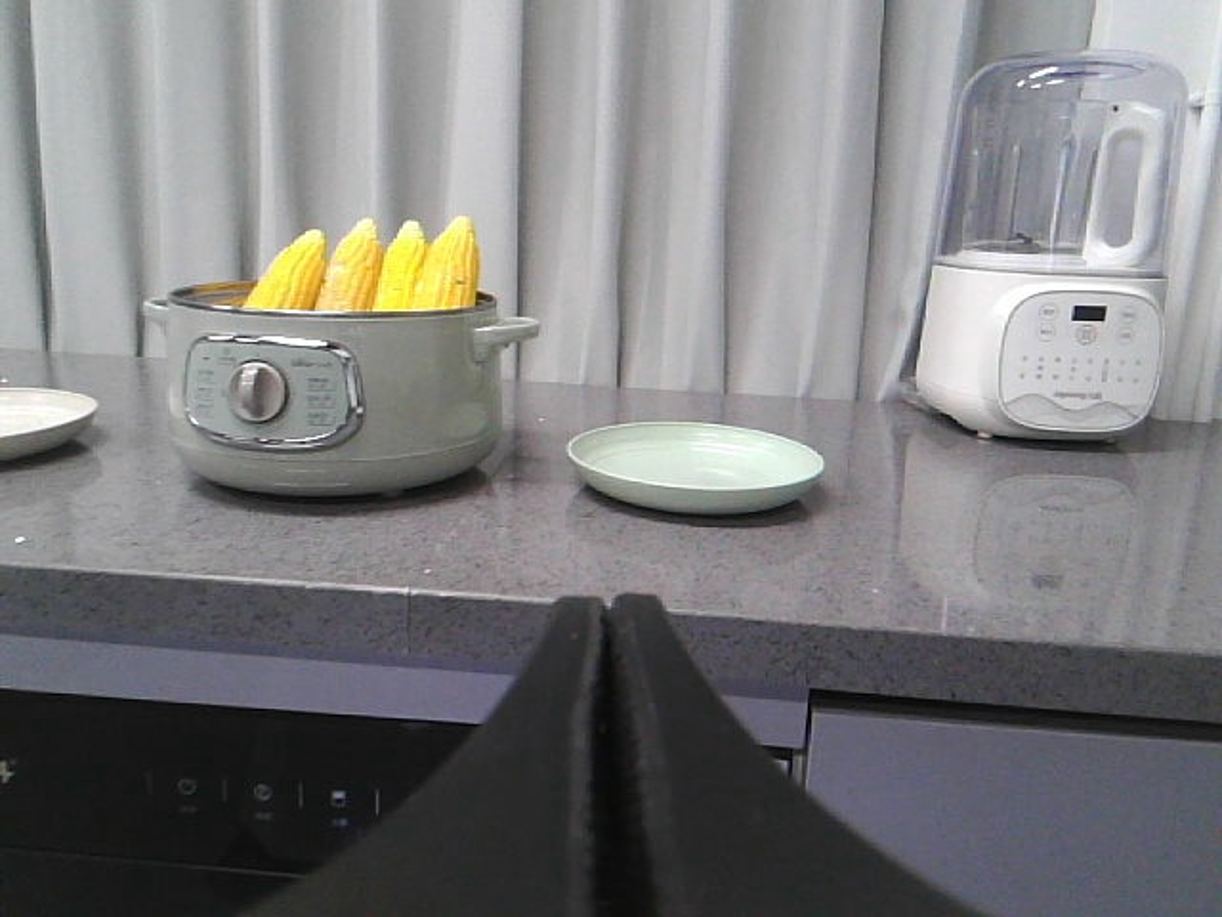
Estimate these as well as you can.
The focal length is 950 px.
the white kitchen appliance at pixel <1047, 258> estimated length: 14 inches
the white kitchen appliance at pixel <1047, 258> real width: 9 inches
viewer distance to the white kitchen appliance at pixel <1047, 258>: 35 inches
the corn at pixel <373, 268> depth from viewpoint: 31 inches
